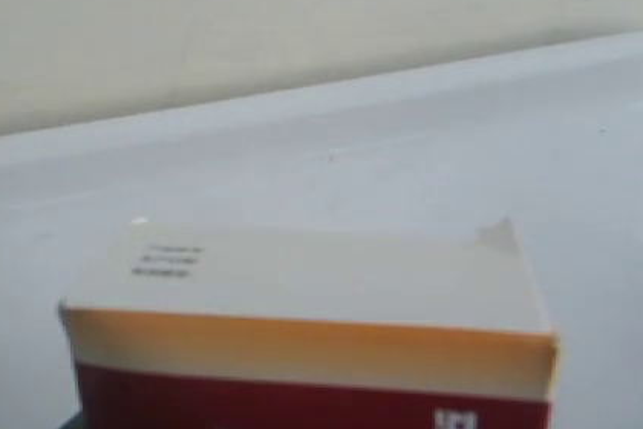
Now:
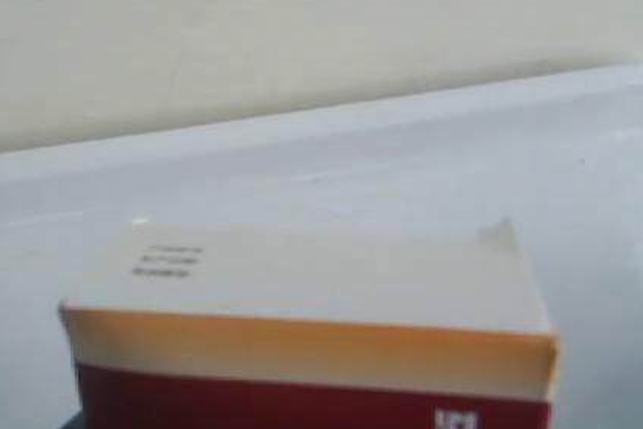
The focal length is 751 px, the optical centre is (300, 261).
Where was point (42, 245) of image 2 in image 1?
[51, 229]
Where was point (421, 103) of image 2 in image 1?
[434, 76]
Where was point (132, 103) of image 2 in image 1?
[138, 82]
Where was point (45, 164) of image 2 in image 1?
[51, 147]
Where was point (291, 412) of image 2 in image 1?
moved
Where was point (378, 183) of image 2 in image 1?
[391, 159]
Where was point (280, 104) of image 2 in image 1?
[289, 81]
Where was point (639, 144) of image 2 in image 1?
out of view
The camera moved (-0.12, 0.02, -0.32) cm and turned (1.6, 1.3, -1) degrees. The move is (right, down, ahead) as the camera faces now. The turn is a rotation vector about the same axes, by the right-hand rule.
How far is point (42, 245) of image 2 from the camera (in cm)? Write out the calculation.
Match in image 1: (51, 229)
Lens distortion: small
With the camera's turn undone = (51, 229) rotated by (-1.6, -1.3, 1) degrees = (33, 245)
Disparity in x = 33 - 42 = -9 px, too small to triangulate
Depth ≈ 18.4 cm
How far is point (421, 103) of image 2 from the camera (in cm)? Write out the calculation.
Match in image 1: (434, 76)
Lens distortion: small
With the camera's turn undone = (434, 76) rotated by (-1.6, -1.3, 1) degrees = (419, 101)
Disparity in x = 419 - 421 = -2 px, too small to triangulate
Depth ≈ 19.7 cm
